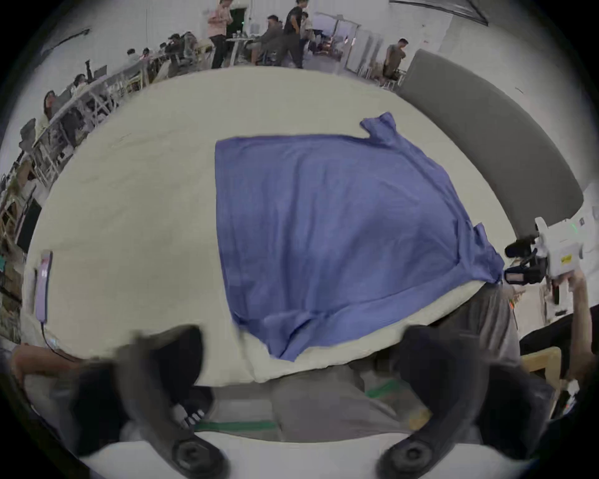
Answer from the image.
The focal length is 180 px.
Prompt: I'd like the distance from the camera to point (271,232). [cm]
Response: 23.8

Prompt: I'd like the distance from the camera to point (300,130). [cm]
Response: 37.3

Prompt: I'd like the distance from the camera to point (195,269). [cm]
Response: 19.7

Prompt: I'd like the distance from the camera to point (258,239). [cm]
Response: 23.3

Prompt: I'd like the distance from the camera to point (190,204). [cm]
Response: 23.5

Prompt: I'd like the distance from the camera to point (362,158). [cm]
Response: 33.4

